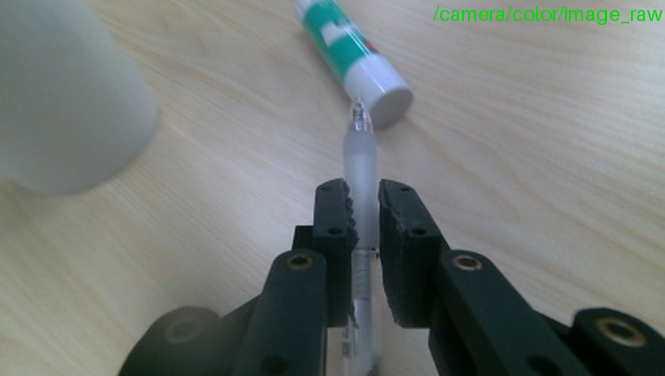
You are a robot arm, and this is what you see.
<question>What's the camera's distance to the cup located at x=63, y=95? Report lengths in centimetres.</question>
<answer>13.6</answer>
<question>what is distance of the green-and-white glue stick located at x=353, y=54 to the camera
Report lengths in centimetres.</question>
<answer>16.7</answer>
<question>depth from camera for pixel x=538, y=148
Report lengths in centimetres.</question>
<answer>16.1</answer>
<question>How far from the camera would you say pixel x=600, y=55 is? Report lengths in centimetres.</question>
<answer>18.6</answer>
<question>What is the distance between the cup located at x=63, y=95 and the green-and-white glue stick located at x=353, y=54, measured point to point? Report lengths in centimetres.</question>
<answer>12.6</answer>
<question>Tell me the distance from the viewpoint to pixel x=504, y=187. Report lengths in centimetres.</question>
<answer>15.2</answer>
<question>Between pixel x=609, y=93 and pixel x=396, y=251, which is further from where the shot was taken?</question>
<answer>pixel x=609, y=93</answer>
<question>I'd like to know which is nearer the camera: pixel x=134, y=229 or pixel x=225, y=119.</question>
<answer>pixel x=134, y=229</answer>
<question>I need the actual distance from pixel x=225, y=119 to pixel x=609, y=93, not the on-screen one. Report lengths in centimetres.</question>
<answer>20.1</answer>
